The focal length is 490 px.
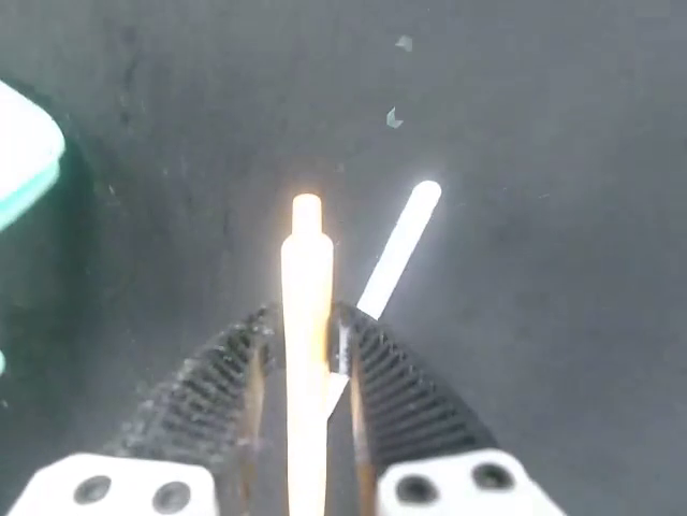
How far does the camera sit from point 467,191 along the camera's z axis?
0.250 metres

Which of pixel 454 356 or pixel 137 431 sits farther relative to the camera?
pixel 454 356

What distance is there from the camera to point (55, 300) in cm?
23.8

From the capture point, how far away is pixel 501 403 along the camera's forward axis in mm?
275

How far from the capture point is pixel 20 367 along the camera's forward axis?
24.2 cm

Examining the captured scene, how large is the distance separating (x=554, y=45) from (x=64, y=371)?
0.956ft

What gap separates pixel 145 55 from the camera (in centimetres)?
22.2

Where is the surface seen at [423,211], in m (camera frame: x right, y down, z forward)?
(0.044, -0.020, 0.249)

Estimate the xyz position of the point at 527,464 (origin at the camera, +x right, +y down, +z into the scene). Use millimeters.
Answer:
(111, 124, 285)

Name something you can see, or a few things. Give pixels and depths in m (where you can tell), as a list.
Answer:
- orange pen (305,269)
- pouch (23,149): 0.213 m

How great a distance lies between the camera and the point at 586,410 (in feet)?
0.923

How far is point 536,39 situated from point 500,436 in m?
0.213

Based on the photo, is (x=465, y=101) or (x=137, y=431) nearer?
(x=137, y=431)

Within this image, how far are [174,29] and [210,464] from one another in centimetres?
20.3

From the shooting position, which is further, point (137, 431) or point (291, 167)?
point (291, 167)

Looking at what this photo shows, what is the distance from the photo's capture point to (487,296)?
262mm

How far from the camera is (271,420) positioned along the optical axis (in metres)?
0.262

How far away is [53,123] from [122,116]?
30mm
